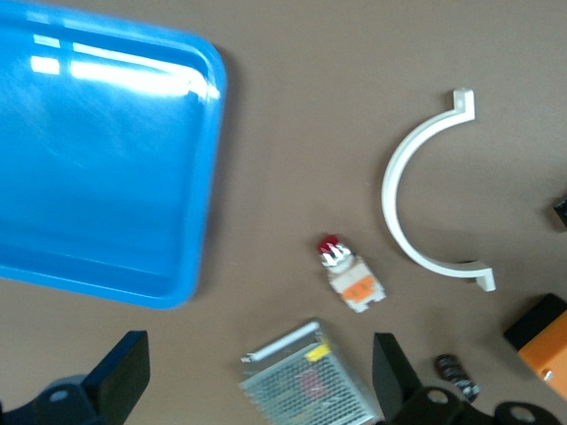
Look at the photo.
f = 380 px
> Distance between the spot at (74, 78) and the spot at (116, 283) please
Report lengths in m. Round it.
Approximately 0.21 meters
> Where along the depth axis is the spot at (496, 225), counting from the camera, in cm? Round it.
Approximately 38 centimeters
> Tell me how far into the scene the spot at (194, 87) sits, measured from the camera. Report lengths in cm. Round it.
Approximately 36 centimeters
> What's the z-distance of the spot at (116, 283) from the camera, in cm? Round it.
Approximately 39 centimeters
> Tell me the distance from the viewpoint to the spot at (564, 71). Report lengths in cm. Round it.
Approximately 35 centimeters
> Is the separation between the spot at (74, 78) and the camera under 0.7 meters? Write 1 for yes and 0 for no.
1
